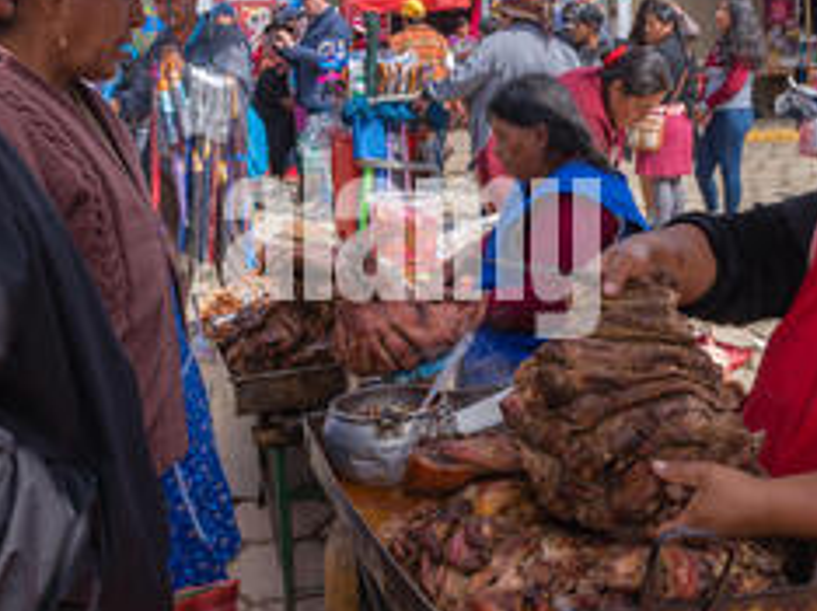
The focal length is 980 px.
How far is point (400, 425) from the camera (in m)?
2.059
